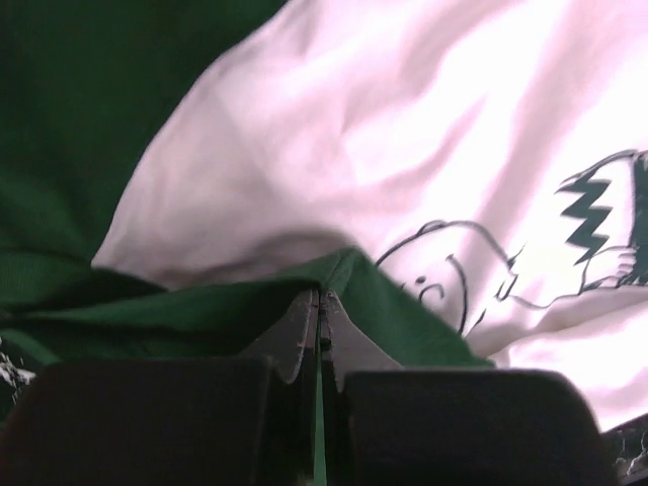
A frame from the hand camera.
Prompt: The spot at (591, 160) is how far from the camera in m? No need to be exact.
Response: 0.18 m

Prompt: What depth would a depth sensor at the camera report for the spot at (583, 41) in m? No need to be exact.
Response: 0.16 m

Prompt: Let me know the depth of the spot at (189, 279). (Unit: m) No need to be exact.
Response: 0.19 m

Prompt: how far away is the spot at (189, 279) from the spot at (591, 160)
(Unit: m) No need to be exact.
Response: 0.20 m

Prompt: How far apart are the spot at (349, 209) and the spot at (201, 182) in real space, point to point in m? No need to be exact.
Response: 0.07 m

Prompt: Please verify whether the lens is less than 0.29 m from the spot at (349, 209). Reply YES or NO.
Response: YES

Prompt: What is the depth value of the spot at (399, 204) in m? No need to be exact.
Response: 0.19 m

